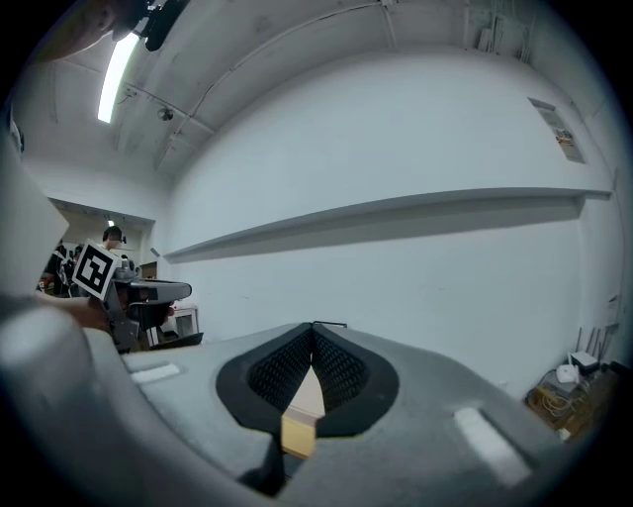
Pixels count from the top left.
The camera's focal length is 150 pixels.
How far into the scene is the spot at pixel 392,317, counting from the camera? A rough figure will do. 68 cm
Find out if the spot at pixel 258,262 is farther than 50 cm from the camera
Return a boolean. true
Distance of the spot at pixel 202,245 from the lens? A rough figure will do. 134 cm
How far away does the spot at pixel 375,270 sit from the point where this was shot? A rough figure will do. 75 cm
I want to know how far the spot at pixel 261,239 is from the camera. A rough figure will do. 110 cm
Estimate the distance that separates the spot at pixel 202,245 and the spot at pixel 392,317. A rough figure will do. 175 cm
